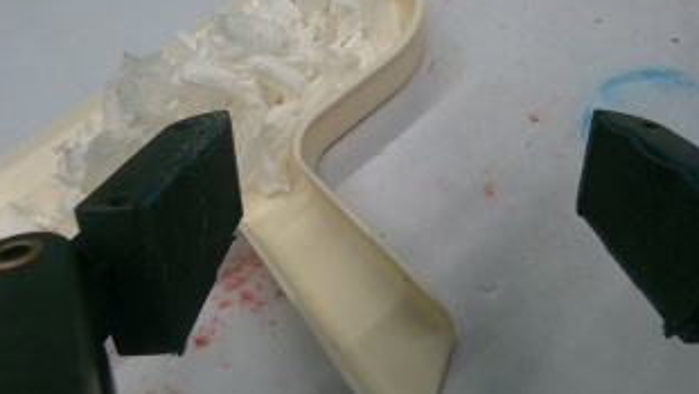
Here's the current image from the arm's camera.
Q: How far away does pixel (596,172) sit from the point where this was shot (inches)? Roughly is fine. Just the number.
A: 4
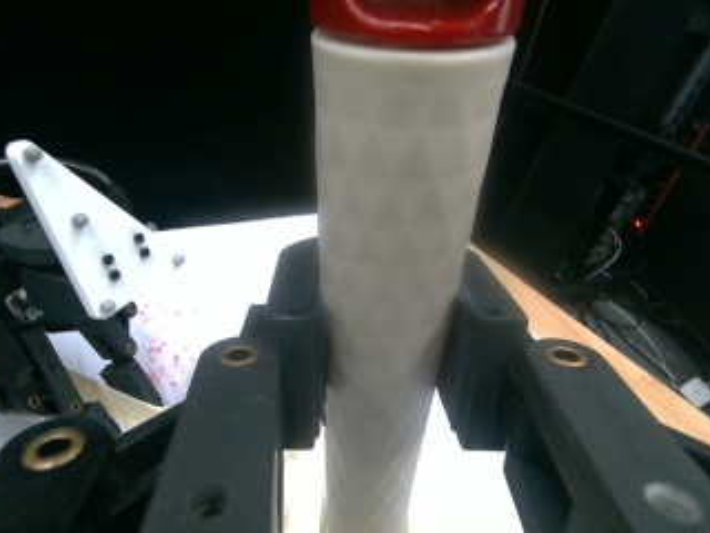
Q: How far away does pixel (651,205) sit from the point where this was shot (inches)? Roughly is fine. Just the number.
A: 70
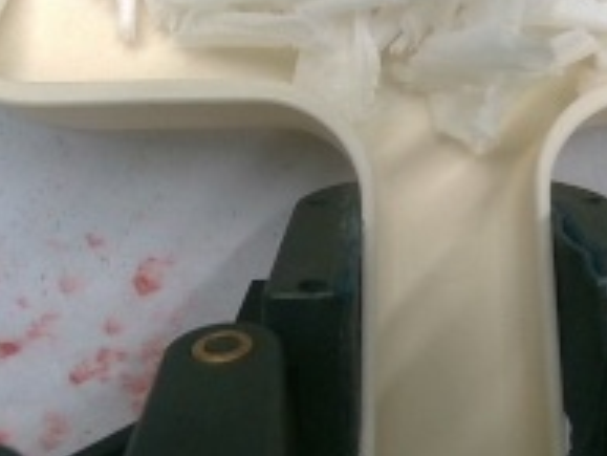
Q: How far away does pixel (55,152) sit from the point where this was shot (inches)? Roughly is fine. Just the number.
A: 5
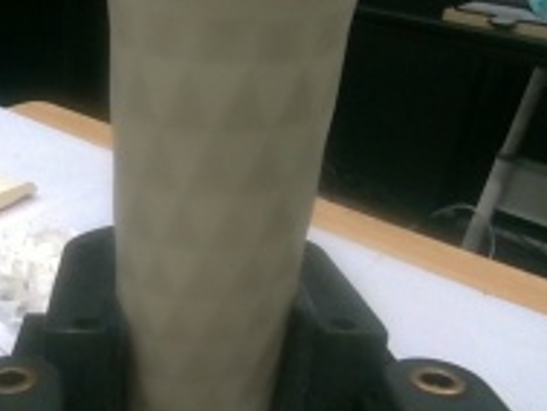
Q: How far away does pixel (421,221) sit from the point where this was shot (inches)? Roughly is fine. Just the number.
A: 79
